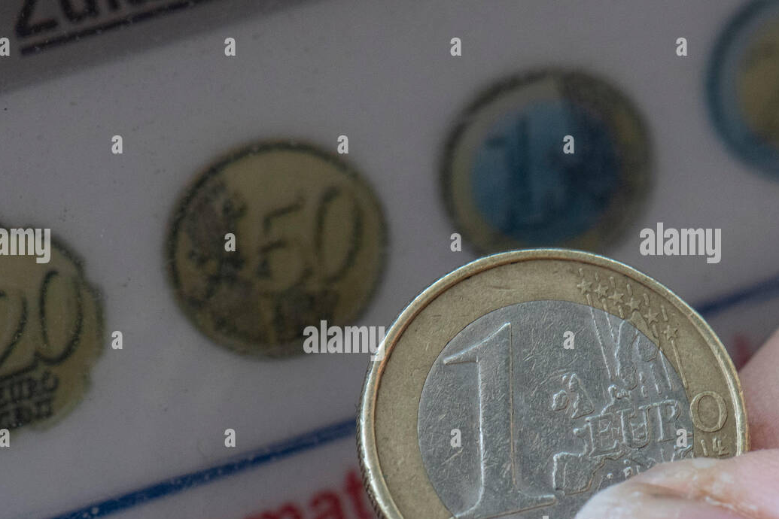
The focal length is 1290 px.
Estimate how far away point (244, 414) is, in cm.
9.2
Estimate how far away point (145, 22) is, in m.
0.09
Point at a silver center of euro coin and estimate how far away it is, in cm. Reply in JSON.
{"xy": [546, 418], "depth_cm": 7.8}
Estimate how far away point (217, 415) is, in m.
0.09
